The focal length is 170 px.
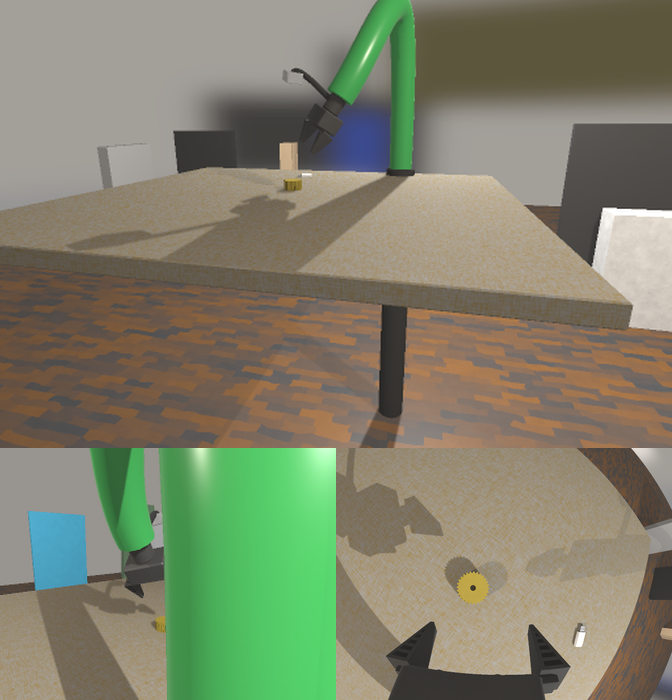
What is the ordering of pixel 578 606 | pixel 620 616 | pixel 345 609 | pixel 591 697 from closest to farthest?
pixel 345 609 < pixel 578 606 < pixel 620 616 < pixel 591 697

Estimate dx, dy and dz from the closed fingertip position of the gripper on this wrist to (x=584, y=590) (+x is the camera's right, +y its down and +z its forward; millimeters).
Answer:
(181, -17, 159)

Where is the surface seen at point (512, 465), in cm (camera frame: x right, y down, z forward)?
(1.6, -21.8, 28.3)

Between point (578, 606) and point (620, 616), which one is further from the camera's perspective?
point (620, 616)

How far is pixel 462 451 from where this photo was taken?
25.8 centimetres

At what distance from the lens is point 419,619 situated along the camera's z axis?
221 mm

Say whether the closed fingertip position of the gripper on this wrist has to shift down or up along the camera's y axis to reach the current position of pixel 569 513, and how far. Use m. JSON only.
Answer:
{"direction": "up", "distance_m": 0.175}

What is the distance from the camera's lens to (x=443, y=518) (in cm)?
24.2

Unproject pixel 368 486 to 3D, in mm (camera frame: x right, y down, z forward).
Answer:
(-250, -163, 205)

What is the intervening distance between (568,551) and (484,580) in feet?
0.565

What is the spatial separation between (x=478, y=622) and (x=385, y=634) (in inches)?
6.01

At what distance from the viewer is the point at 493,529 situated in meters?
0.262

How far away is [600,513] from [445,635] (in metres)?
0.417

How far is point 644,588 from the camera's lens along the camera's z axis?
1.715m

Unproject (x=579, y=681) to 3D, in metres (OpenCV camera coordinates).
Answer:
(0.166, 0.237, 0.288)

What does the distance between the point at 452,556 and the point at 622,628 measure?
424mm

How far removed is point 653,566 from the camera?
6.060 ft

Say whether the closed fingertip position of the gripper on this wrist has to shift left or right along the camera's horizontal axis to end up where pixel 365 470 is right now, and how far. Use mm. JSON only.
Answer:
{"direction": "left", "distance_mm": 253}

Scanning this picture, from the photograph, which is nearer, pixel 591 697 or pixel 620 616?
pixel 620 616

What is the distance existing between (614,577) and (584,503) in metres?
0.186

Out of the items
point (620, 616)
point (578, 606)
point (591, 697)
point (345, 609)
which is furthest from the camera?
point (591, 697)

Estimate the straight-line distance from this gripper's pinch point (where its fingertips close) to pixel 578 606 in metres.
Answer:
0.225

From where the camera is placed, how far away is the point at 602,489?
0.353 meters

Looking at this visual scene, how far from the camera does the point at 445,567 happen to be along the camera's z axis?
23.8 centimetres

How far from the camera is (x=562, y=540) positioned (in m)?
0.297

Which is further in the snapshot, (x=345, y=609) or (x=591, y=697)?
(x=591, y=697)

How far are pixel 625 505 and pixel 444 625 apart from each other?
0.555 m
